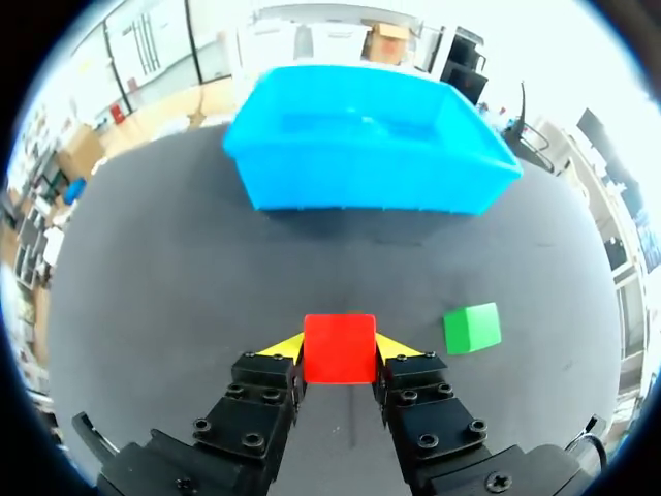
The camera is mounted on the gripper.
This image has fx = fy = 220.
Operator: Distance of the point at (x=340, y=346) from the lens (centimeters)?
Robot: 9.7 cm
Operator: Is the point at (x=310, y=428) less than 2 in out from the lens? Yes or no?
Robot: No
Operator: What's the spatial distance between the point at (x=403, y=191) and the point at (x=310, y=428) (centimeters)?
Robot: 18.2 cm
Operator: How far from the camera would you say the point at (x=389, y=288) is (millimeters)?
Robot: 151 mm
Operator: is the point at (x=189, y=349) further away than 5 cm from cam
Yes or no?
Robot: Yes
